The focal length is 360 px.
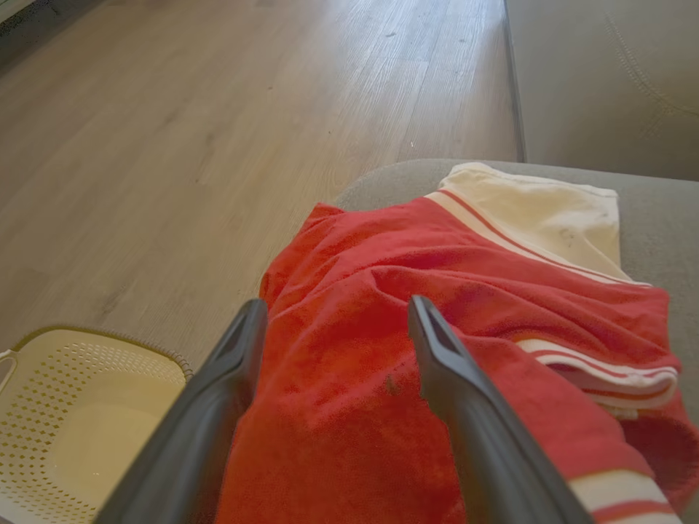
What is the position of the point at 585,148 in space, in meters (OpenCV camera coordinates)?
(0.294, -0.141, 0.454)

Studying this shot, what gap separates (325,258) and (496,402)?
0.135 m

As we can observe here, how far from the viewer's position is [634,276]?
21.3cm

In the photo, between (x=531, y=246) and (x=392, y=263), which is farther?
(x=531, y=246)

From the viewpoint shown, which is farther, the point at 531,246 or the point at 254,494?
the point at 531,246

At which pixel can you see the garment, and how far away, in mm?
[525,290], 161 mm

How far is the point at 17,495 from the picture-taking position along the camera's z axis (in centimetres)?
37.5

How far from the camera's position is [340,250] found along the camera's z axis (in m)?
0.195

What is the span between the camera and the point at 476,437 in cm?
6.7

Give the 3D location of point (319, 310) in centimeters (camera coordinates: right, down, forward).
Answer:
(-1.2, 2.0, 14.5)

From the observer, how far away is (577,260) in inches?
7.95

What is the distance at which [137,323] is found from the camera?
63.9 centimetres

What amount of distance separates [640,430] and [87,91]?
148.9 centimetres

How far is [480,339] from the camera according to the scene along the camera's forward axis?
0.126m

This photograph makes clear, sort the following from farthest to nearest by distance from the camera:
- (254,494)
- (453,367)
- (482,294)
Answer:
1. (482,294)
2. (254,494)
3. (453,367)

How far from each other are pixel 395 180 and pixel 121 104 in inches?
43.47

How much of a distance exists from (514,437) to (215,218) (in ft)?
2.575

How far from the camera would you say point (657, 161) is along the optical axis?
1.311 ft
